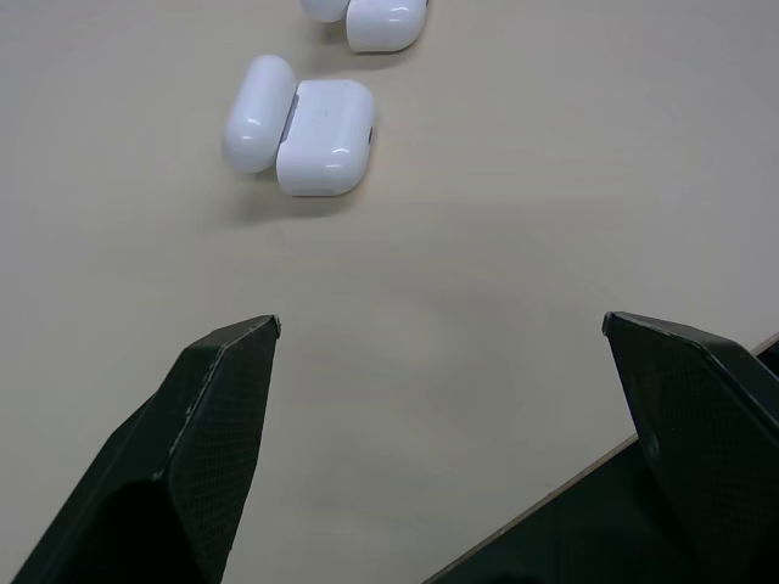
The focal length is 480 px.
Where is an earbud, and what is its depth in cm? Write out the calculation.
Pixel: (312, 127)
Opposite edges: (232, 109), (369, 153)
Size in pixels = sqrt((369 - 232)^2 + (153 - 109)^2) = 144 px
Real size: about 5.3 cm
Depth = focal length * real size / size in pixels = 480 * 5.3 / 144 = 17.7 cm
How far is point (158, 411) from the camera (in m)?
0.062
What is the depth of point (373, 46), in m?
0.210
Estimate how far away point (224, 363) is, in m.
0.071
